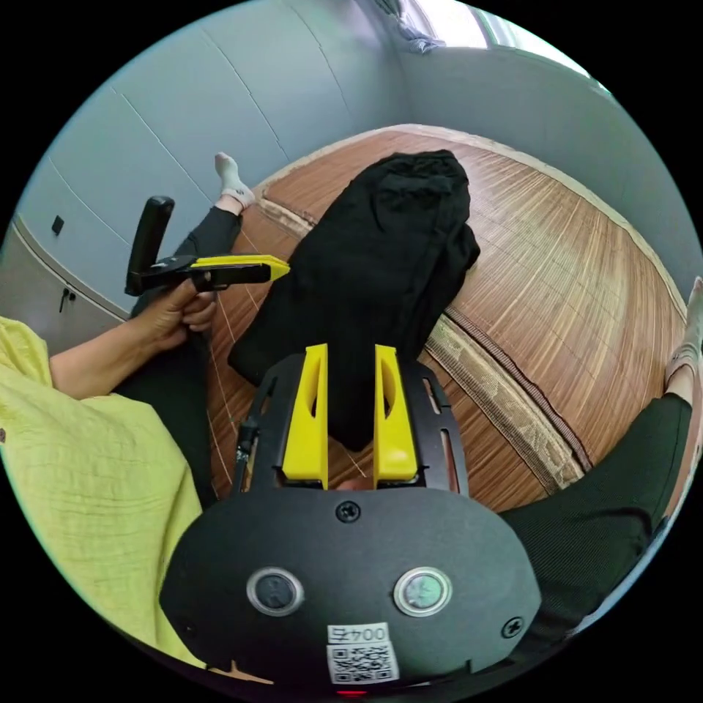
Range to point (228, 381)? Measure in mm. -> 262 mm
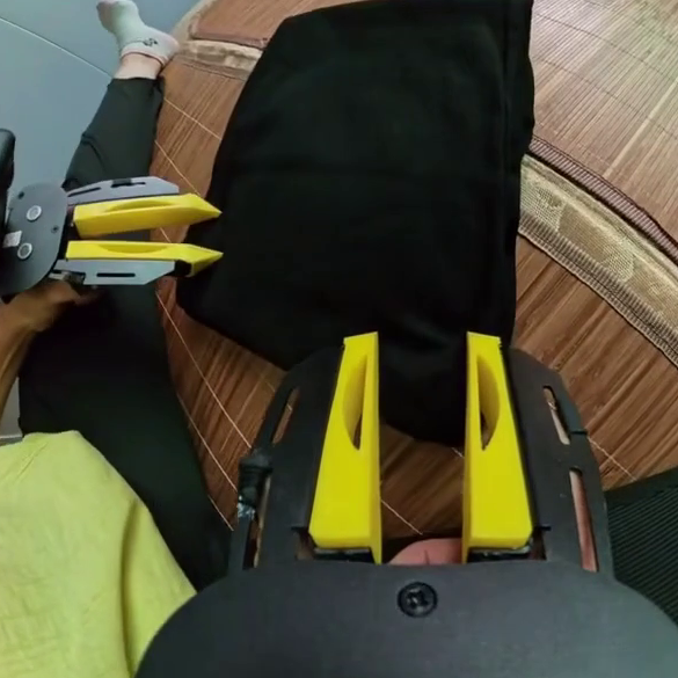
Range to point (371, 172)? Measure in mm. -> 171 mm
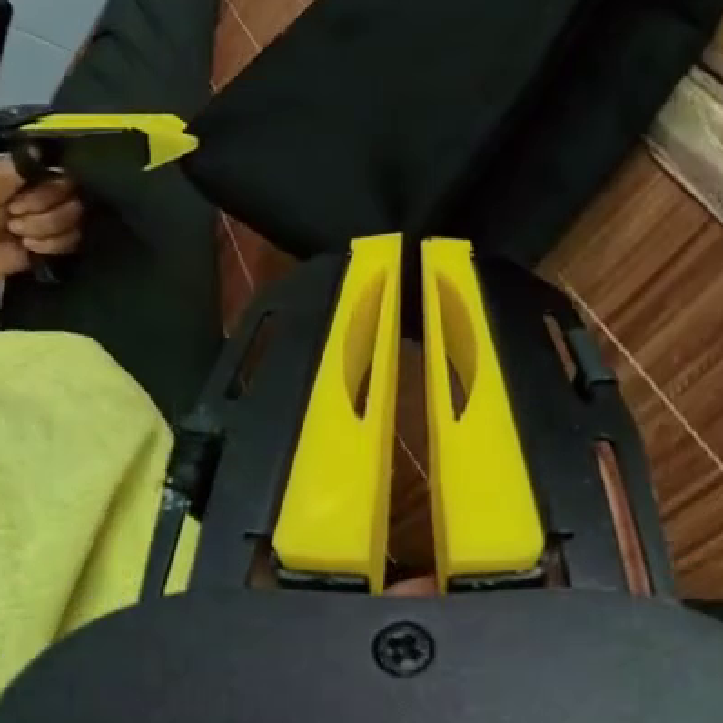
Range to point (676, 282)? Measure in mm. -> 169 mm
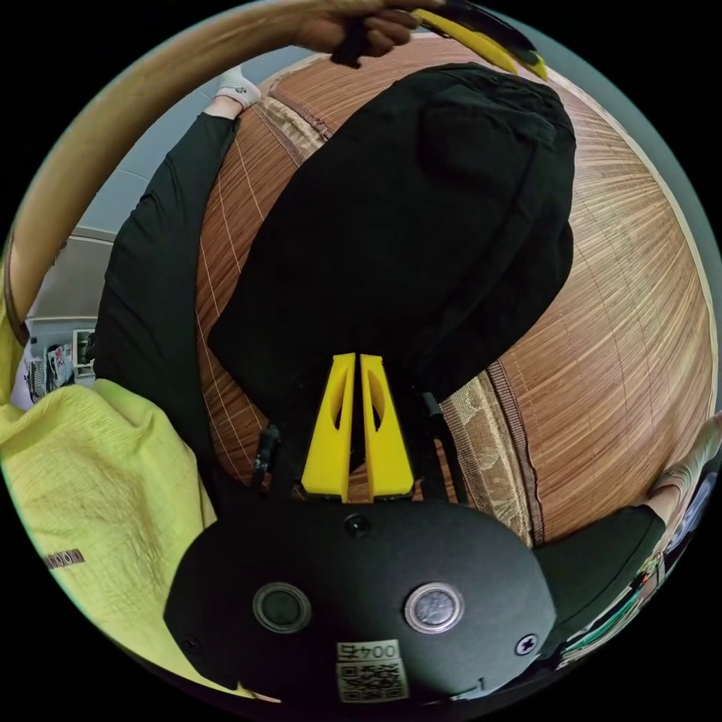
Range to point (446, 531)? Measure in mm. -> 41 mm
